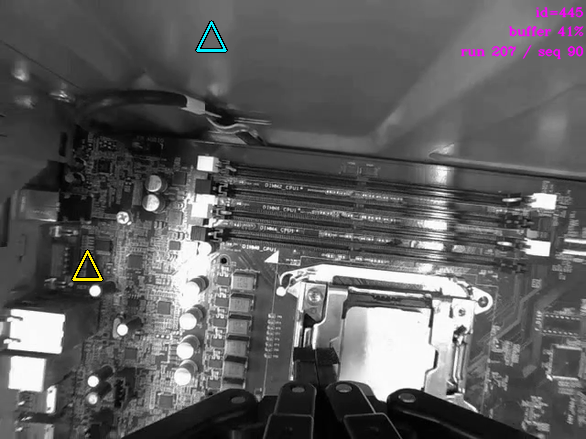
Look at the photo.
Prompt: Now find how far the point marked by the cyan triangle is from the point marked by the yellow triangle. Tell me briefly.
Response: They're about 14.1 cm apart.

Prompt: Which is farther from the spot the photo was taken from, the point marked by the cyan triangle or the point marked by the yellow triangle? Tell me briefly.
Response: The point marked by the yellow triangle is farther.

